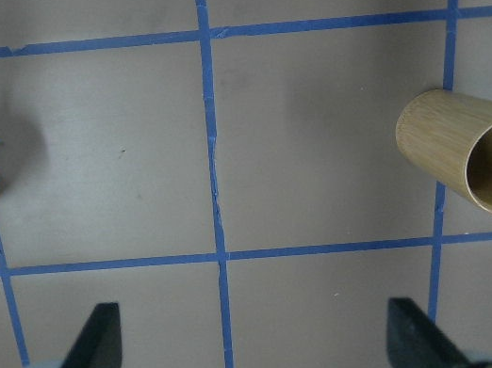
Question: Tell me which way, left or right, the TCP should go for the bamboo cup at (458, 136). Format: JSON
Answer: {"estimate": "right"}

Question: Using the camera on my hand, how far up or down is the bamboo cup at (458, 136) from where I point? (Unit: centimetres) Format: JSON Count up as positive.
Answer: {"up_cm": 4.9}

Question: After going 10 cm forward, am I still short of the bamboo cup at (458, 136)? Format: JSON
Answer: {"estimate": true}

